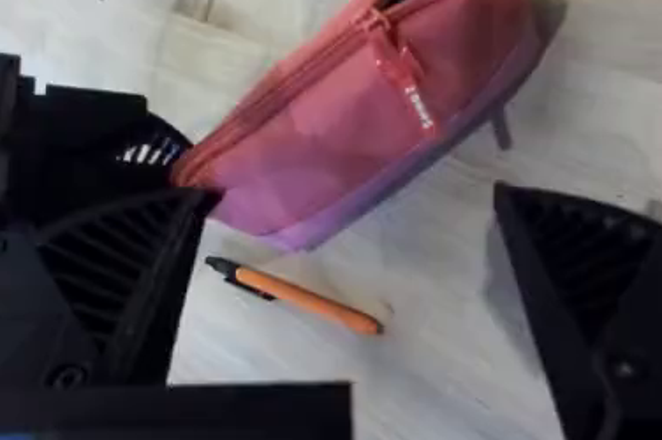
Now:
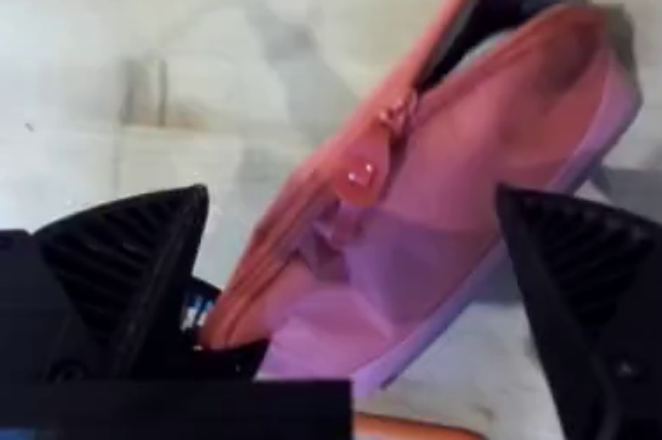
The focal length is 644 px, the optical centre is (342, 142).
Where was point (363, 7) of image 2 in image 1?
out of view
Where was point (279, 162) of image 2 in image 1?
hidden
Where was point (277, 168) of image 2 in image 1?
hidden
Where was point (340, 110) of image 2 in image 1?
hidden
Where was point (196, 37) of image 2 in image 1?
out of view
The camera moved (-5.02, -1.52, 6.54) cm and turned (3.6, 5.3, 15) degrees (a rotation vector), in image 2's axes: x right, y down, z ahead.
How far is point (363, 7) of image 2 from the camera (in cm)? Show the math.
In image 1: out of view, so can't triangulate
Depth by eye ≈ 34.7 cm
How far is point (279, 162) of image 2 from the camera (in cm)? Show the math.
In image 1: hidden, so can't triangulate
Depth by eye ≈ 37.3 cm
